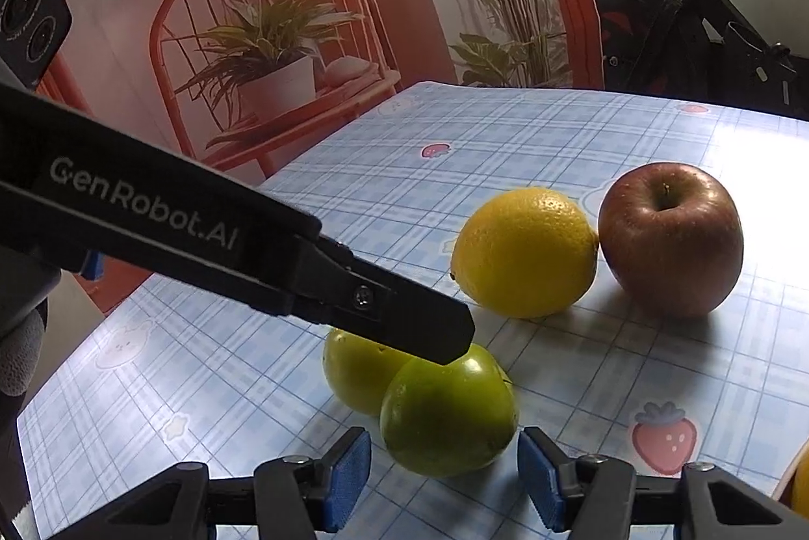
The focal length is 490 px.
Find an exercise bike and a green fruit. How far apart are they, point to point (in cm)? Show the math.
Exercise bike: pixel (676, 36), depth ~ 82.3 cm
Green fruit: pixel (451, 418), depth ~ 12.8 cm
Gap in the image plane ~ 82.5 cm
Depth gap = 82.3 - 12.8 = 69.5 cm
Total distance = sqrt(gap in the image plane**2 + depth gap**2) = sqrt(82.5**2 + 69.5**2) = 107.9 cm
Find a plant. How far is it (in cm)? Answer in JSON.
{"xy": [264, 39], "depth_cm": 68.7}
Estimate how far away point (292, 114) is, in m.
0.783
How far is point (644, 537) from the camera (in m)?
0.128
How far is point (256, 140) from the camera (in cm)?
78.1
